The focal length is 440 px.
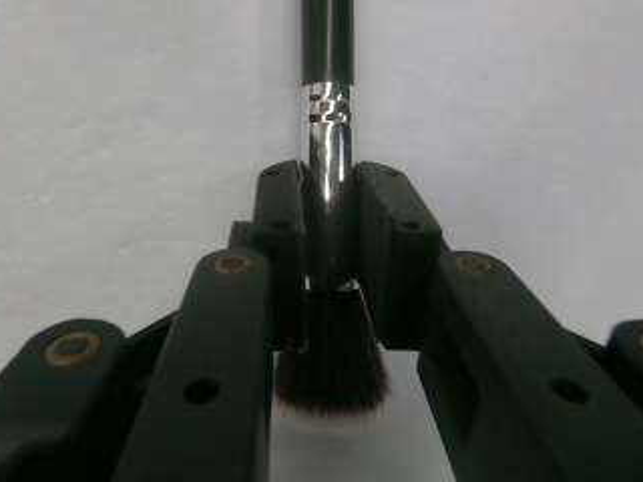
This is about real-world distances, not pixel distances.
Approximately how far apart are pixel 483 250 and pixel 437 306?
0.140ft

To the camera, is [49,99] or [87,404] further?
[49,99]

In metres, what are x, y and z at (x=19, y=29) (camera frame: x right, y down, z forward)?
(-0.070, -0.049, 0.098)

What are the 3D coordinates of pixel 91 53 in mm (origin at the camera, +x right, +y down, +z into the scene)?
(-54, -44, 100)

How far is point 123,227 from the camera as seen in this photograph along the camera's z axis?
10.3 cm

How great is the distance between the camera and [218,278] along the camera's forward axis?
7.4cm

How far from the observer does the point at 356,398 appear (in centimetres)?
8.7

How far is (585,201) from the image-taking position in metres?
0.119

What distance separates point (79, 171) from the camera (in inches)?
3.96

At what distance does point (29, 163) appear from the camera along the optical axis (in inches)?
3.90

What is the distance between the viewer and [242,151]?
0.347ft

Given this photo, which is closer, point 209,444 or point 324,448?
point 209,444

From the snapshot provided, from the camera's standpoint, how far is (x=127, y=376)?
0.210 feet

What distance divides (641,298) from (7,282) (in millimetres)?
164

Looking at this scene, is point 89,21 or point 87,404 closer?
point 87,404

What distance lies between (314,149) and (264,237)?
2.5cm

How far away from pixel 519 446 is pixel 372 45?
0.305ft
